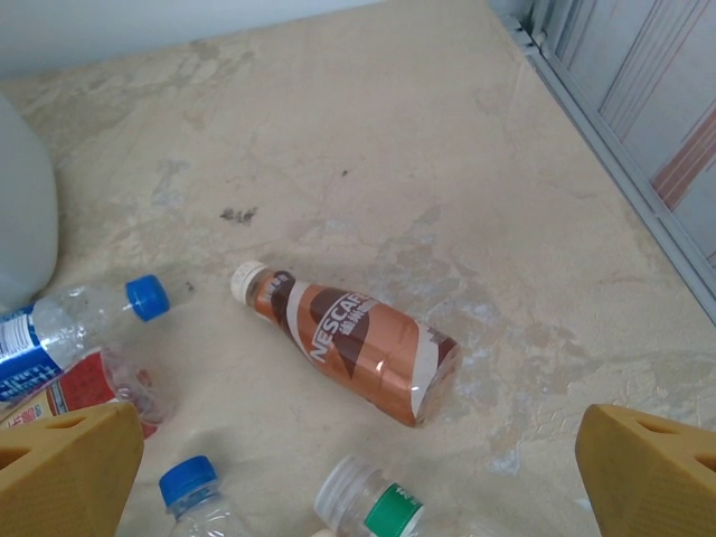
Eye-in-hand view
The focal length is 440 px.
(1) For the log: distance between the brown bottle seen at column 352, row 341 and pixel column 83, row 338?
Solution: 0.176m
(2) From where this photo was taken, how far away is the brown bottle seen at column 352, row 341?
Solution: 0.254m
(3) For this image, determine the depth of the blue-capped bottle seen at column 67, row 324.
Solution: 0.281m
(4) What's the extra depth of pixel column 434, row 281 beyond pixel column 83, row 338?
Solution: 0.054m
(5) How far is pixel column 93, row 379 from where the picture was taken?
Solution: 0.253m
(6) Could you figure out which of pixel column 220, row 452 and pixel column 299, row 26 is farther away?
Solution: pixel column 299, row 26
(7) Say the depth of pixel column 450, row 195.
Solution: 0.375m
